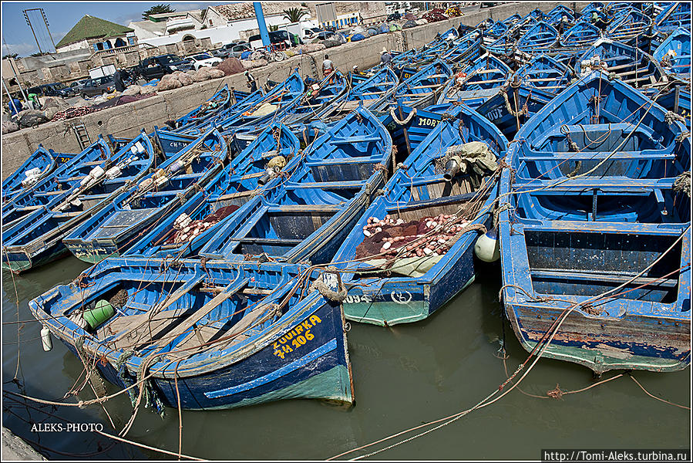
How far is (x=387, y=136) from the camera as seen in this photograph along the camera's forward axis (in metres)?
11.2

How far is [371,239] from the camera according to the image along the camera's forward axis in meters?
8.02

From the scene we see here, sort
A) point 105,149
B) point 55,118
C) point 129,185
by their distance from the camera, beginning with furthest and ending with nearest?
point 55,118 > point 105,149 > point 129,185

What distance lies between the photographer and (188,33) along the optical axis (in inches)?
1874

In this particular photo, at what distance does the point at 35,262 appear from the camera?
1119 cm

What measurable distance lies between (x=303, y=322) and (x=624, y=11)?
3519 cm

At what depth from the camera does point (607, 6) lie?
34062mm

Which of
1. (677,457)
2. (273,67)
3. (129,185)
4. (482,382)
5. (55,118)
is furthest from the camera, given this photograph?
(273,67)

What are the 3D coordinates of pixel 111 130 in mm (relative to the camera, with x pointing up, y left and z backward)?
(4424, 10340, -19375)

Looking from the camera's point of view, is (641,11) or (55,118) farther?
(641,11)

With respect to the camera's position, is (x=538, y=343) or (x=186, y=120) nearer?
(x=538, y=343)

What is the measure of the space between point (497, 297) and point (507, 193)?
1.84 meters

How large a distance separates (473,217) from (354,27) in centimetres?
4319

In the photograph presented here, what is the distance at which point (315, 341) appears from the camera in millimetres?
5641

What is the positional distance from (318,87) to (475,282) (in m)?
14.8

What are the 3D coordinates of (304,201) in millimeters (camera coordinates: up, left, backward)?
(711, 971, -10281)

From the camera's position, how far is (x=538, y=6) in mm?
47000

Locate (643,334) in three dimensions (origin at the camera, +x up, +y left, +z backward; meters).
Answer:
(-1.18, -3.39, -5.04)

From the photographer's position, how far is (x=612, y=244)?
651cm

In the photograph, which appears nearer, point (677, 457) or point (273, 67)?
point (677, 457)

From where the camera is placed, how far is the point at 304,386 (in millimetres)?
6105

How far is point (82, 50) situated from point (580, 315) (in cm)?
5208

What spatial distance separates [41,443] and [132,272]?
9.55ft
